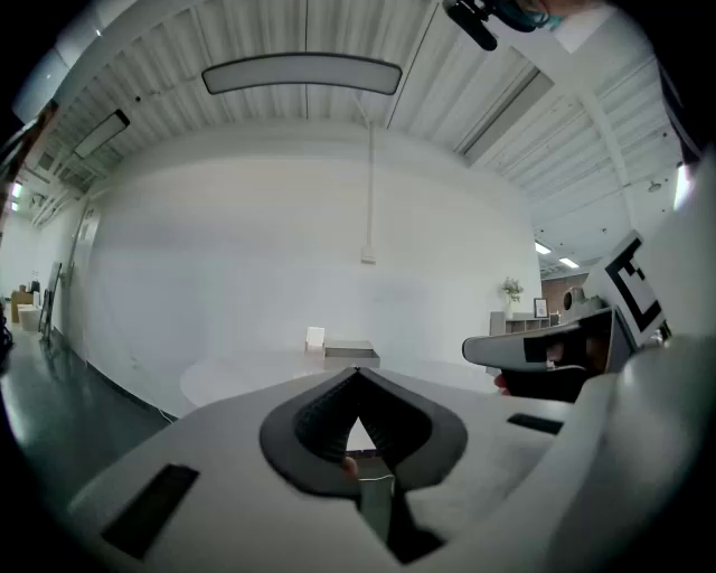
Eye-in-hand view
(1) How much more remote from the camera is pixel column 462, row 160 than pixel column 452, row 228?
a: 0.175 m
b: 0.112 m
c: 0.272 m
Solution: a: 0.175 m
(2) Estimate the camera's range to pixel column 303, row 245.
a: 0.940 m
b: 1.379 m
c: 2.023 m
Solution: a: 0.940 m
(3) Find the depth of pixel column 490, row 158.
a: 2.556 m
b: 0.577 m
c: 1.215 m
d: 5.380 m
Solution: c: 1.215 m
